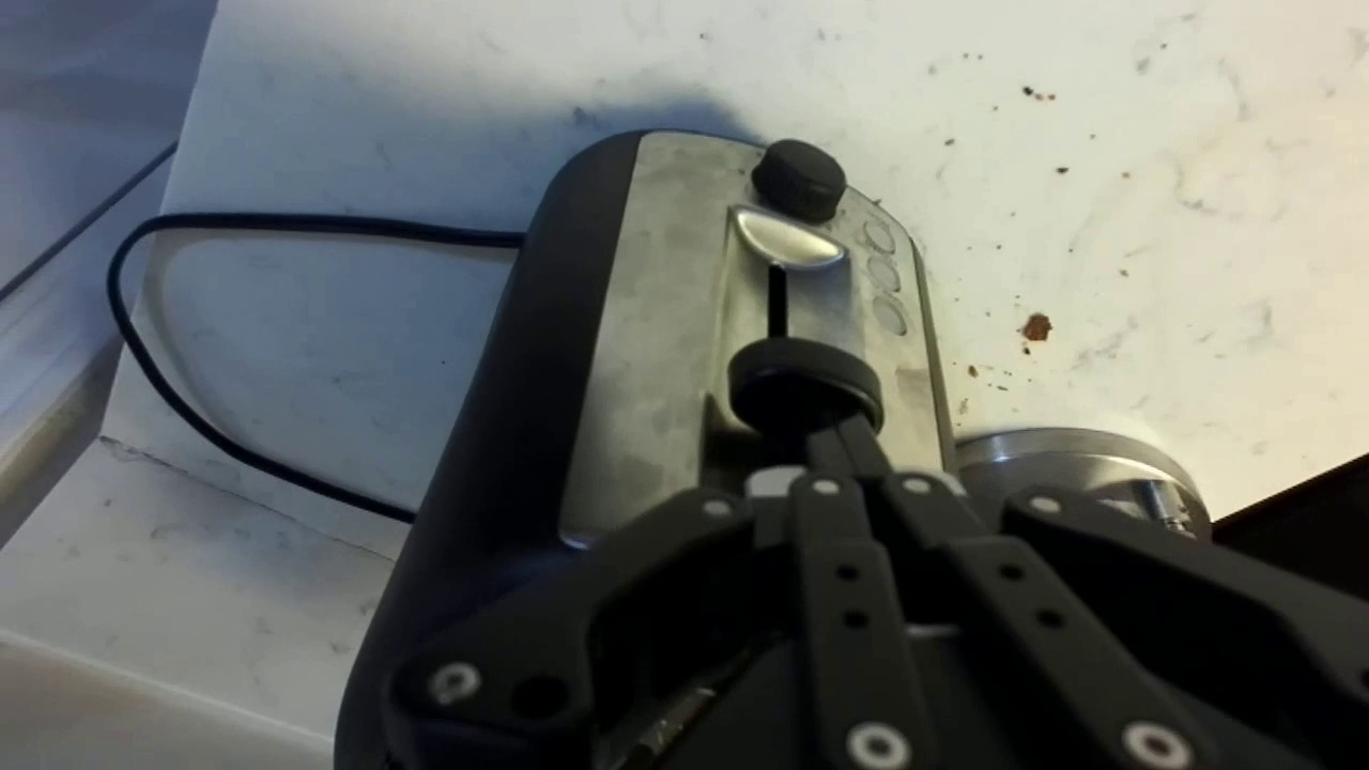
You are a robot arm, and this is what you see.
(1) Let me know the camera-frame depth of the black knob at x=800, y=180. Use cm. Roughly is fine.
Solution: Approx. 23 centimeters
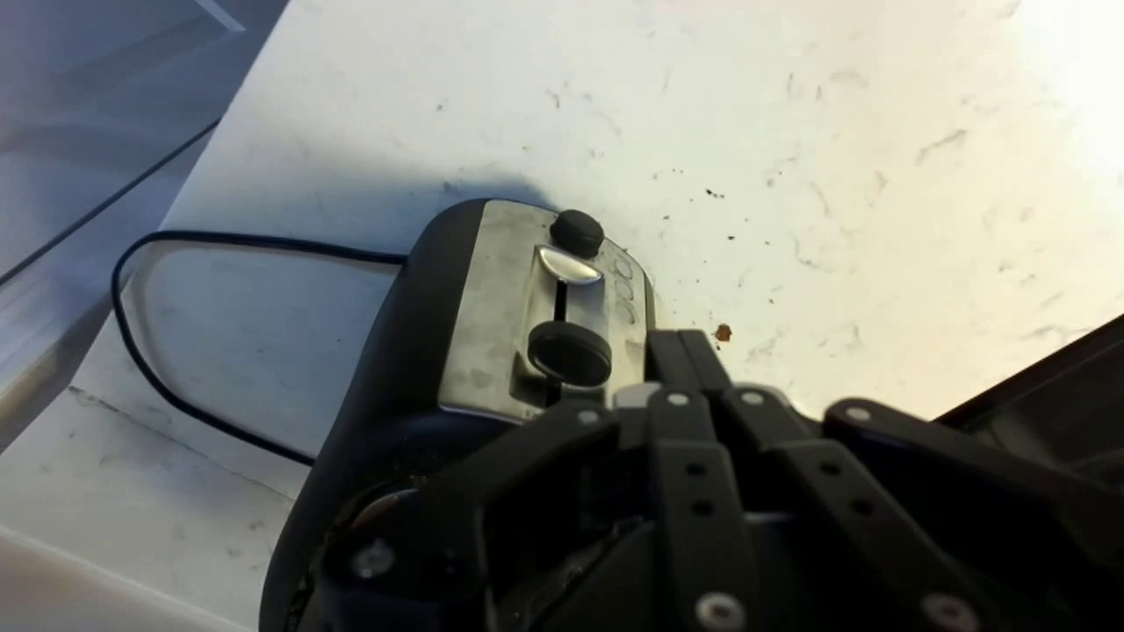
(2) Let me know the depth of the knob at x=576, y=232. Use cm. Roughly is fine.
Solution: Approx. 34 centimeters
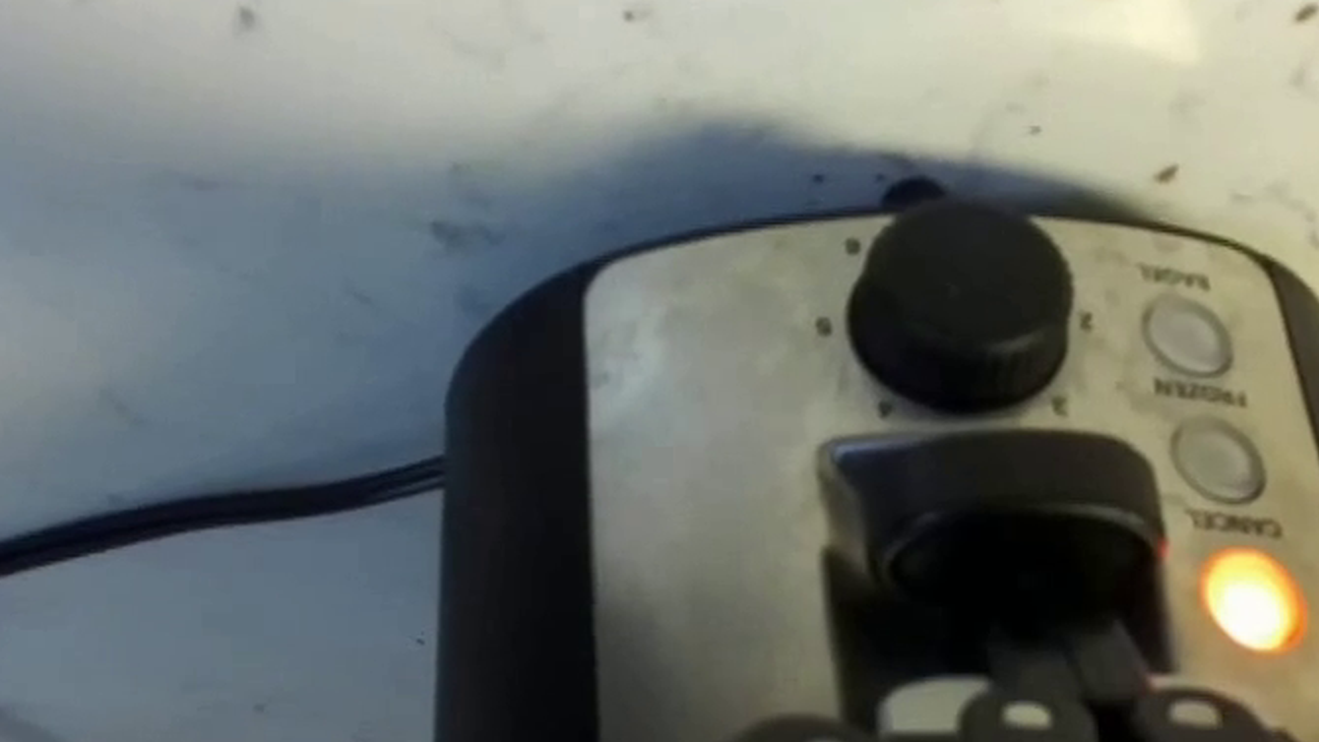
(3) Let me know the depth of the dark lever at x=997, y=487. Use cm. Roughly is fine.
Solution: Approx. 17 centimeters
